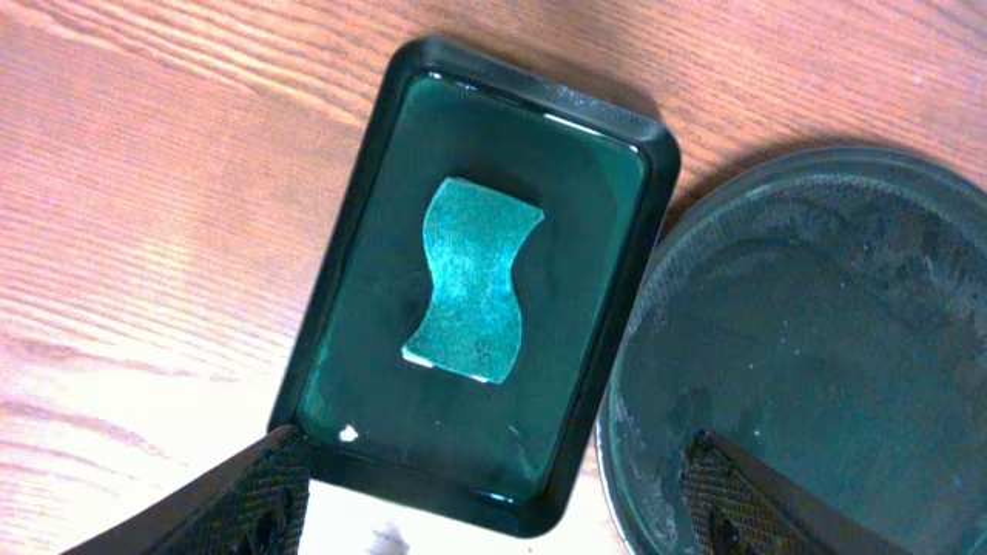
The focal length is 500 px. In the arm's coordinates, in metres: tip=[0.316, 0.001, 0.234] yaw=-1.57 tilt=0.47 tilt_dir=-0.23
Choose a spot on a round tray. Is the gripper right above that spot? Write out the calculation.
Round tray: pixel (816, 339)
Going straight down, the gripper lands at: (454, 331)
Gap right in the picture ≈ 0.261 m
Gap up in the picture ≈ -0.009 m
Picture right, in the arm's axes = (cos(yaw), sin(yaw)) = (cos(-1.57), sin(-1.57)) = (0.001, -1.000)
Picture up, in the arm's axes = (-sin(yaw), cos(yaw)) = (1.000, 0.001)
Move = gap right * picture right + gap up * picture up = 0.261 * (0.001, -1.000) + (-0.009) * (1.000, 0.001) = (-0.009, -0.261) m
New position = tip + move = (0.316, 0.001) + (-0.009, -0.261) = (0.307, -0.260) m
Distance to move = sqrt((-0.009)^2 + (-0.261)^2) = 0.261 m
Lined up (within 0.02 m)? 0.261 >= 0.02, so no
